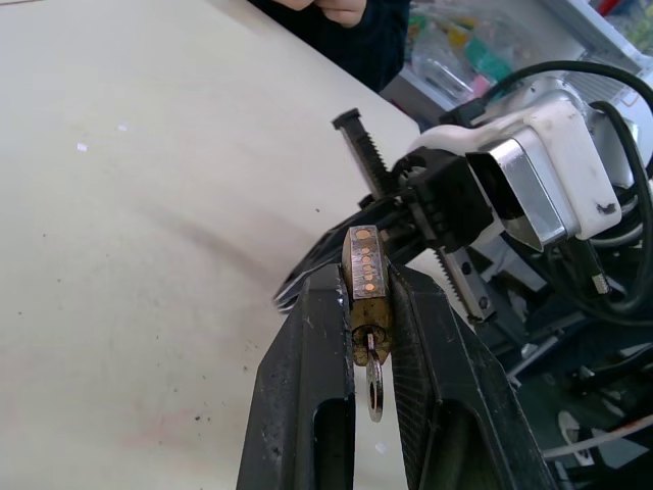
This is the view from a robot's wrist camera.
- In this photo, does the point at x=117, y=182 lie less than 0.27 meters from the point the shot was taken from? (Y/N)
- Y
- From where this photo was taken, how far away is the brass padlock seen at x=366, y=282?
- 9.2 centimeters
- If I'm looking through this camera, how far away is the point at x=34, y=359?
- 12.9 centimeters
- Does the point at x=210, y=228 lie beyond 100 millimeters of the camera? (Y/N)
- Y
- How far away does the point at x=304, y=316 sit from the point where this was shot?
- 7.4 centimeters
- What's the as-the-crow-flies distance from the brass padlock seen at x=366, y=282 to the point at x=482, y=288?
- 12.1 centimeters
